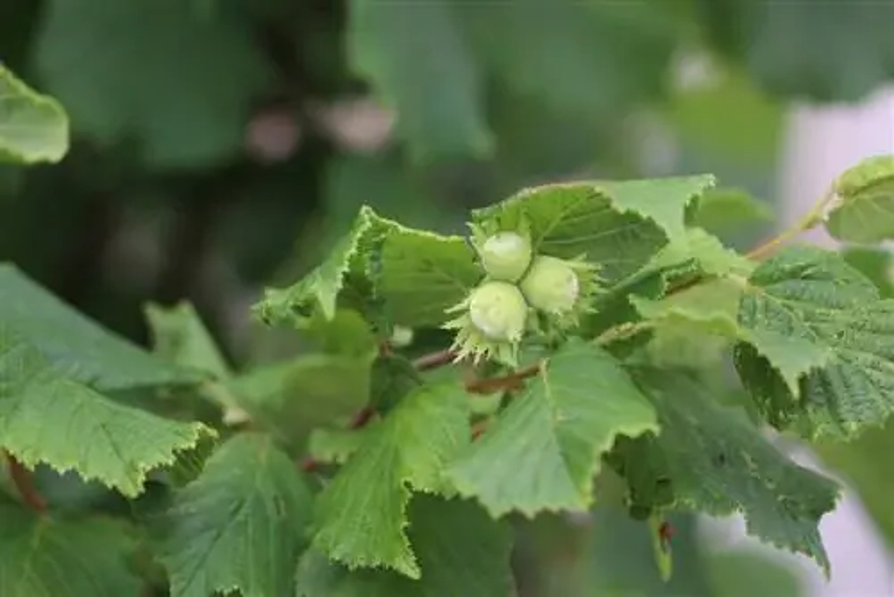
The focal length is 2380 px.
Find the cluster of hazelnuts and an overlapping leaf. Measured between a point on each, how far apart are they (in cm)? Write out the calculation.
Cluster of hazelnuts: pixel (517, 295), depth ≈ 60.2 cm
Overlapping leaf: pixel (601, 218), depth ≈ 61.0 cm
Difference across the image ≈ 2.9 cm
Depth difference = 61.0 - 60.2 = 0.8 cm
Total distance = √(difference across the image² + depth difference²) = √(2.9² + 0.8²) = 3.0 cm
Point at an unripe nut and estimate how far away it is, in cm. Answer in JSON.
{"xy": [551, 285], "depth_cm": 60.3}
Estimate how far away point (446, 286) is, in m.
0.63
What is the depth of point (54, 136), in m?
0.68
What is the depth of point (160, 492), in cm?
66.0
